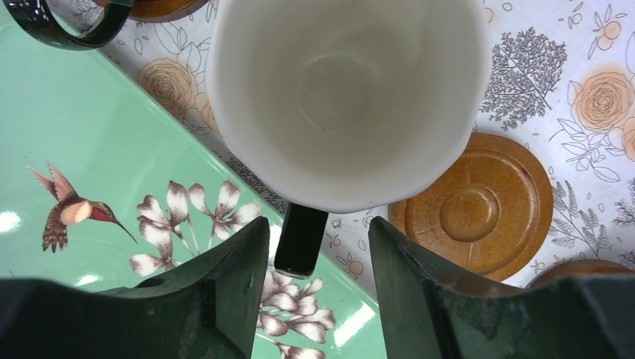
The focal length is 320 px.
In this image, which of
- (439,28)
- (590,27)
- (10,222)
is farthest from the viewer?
(10,222)

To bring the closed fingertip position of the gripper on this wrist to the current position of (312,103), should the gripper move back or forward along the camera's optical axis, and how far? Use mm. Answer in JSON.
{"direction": "forward", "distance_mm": 47}

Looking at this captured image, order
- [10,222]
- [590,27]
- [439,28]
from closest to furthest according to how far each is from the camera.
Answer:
[439,28] < [590,27] < [10,222]

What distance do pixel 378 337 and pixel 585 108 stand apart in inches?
8.44

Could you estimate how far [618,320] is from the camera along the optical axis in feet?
0.100

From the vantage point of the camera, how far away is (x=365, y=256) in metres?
0.234

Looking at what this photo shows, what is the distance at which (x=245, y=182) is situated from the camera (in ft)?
0.716

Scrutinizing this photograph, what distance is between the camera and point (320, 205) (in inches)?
3.98

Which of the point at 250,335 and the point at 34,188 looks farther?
the point at 34,188

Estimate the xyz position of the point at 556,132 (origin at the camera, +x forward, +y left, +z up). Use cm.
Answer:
(21.6, -15.9, 3.5)

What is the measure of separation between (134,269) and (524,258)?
0.276 metres

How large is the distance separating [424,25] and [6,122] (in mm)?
264

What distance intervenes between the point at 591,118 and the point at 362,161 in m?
0.198

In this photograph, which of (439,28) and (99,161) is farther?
(99,161)

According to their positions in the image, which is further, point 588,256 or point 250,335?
point 588,256

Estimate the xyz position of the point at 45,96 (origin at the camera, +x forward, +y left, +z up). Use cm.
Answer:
(20.8, 17.9, 5.7)

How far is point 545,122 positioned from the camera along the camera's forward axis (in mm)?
215

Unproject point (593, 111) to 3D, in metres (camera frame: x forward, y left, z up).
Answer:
(0.213, -0.182, 0.048)

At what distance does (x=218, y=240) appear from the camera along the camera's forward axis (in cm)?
22.7

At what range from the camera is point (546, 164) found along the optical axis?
221 mm

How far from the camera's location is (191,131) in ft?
0.708

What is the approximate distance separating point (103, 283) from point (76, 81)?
0.463 ft

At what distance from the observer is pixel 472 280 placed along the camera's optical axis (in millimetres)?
75

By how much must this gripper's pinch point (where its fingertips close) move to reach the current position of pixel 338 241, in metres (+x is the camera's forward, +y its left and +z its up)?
(0.082, -0.013, -0.024)

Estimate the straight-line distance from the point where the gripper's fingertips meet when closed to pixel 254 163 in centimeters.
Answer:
5.9

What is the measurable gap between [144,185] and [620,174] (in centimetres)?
32.7

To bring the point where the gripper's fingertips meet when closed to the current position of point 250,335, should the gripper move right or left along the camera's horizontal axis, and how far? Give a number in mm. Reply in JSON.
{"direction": "left", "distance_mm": 23}
